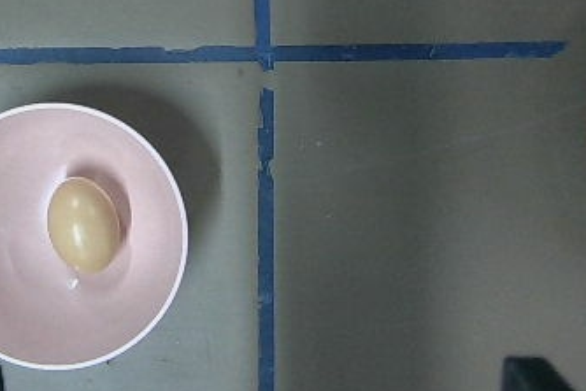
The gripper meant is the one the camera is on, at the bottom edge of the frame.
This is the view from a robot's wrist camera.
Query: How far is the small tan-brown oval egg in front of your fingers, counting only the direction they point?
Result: 31.7 centimetres
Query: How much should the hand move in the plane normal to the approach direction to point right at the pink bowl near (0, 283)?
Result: Left 12.5 centimetres / down 9.3 centimetres
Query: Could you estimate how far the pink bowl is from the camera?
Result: 49.0 centimetres
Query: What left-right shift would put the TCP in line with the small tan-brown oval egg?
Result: Left 7.4 centimetres
